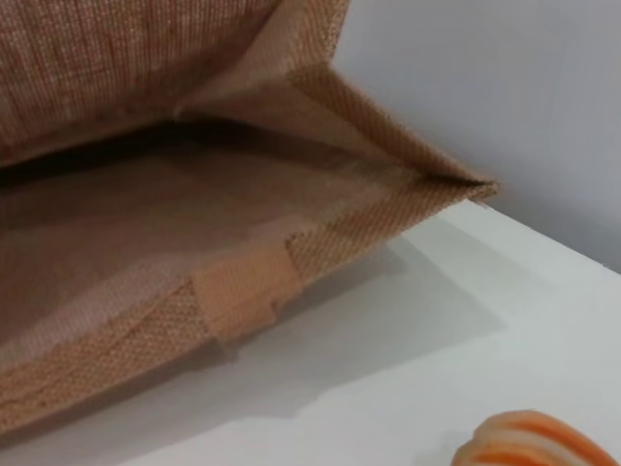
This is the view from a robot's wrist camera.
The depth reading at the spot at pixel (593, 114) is thirteen inches.
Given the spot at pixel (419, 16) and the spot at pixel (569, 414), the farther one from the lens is the spot at pixel (419, 16).
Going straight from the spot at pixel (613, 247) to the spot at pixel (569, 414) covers six inches.
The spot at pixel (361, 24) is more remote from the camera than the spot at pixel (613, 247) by three inches.
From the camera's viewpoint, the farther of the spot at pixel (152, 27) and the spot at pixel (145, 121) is the spot at pixel (145, 121).
